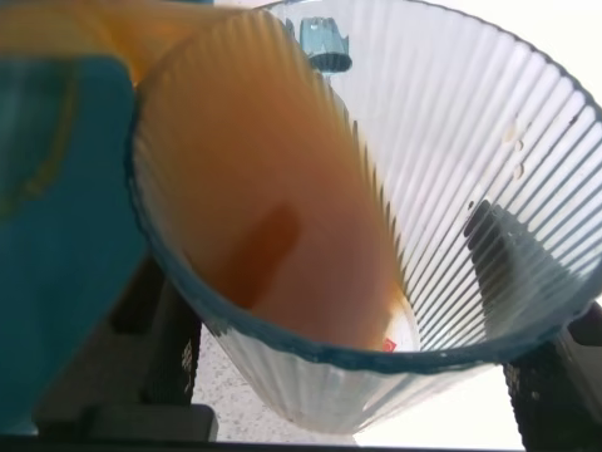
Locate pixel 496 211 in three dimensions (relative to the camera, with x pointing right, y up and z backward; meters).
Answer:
(0.057, 0.004, -0.117)

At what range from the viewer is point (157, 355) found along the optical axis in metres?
0.075

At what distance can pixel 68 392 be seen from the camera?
0.067m

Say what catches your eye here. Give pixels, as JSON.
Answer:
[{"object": "ribbed translucent plastic cup", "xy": [438, 214]}]

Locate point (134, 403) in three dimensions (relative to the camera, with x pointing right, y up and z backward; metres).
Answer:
(-0.026, -0.028, -0.065)

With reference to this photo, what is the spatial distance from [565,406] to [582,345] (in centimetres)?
1.3

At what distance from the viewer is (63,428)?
6.2 centimetres

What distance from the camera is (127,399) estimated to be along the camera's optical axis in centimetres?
6.7

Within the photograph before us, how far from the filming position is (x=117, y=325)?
0.262ft

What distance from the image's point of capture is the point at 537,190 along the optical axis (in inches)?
4.14

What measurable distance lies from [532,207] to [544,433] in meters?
0.055

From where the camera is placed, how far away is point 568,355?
0.248 feet

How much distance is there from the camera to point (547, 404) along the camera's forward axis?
0.257 ft

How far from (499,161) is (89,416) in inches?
4.52
